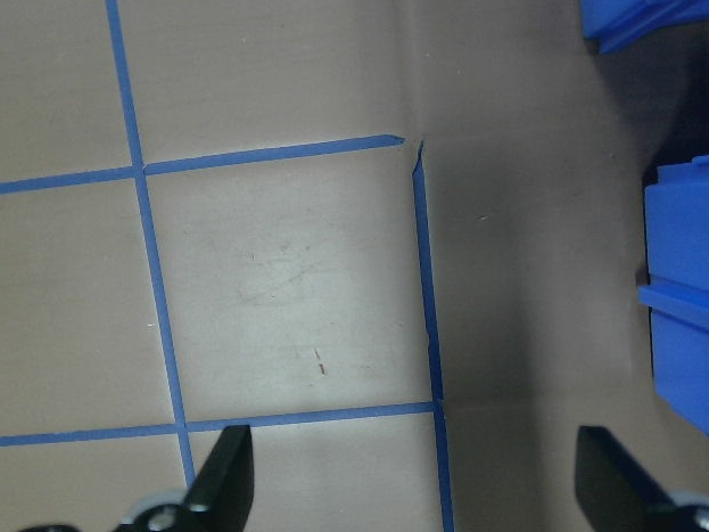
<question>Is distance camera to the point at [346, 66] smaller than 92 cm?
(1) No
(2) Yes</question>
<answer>(2)</answer>
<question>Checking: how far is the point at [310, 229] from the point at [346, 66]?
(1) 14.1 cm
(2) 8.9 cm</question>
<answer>(1)</answer>
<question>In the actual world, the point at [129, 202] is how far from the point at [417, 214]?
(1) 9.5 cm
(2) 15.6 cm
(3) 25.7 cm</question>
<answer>(3)</answer>
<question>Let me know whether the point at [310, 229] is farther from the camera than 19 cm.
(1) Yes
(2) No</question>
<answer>(1)</answer>
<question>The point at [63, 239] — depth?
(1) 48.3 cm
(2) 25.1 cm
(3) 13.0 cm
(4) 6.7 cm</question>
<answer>(1)</answer>
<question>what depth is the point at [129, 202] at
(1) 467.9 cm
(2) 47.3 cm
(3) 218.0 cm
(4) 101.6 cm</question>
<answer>(2)</answer>
